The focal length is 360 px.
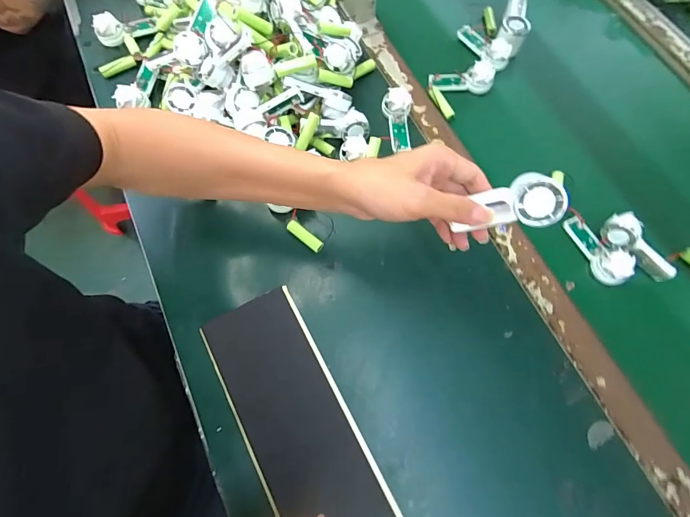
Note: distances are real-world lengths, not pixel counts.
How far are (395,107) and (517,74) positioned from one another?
23.1 cm

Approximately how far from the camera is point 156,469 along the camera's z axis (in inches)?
15.86

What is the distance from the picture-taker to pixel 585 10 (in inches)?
25.34

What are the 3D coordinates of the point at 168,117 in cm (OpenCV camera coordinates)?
(-17.1, -13.7, 35.1)

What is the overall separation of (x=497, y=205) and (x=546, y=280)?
0.617 ft

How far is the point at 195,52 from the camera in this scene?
1.499ft

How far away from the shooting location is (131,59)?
0.54 meters

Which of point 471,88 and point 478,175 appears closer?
point 478,175

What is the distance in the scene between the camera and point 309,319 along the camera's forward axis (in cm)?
43.1

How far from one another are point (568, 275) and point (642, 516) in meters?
0.26

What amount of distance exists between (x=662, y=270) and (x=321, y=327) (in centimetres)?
42.1

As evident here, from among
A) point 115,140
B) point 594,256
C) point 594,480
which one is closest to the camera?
point 115,140

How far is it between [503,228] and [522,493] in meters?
0.29

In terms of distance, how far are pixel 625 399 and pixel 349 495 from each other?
1.044ft

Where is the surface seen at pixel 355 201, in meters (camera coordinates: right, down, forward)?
(0.009, -0.051, 0.317)

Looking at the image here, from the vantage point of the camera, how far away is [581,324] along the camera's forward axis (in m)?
0.42

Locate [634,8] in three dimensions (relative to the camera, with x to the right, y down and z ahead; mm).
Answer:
(505, -437, 612)

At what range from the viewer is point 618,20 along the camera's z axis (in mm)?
617

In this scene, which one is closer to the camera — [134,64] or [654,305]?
[654,305]

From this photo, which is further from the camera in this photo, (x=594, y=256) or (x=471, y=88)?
(x=471, y=88)

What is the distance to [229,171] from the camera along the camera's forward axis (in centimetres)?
34.1

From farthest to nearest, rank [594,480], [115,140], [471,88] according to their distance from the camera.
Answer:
[471,88], [594,480], [115,140]

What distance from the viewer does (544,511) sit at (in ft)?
1.19
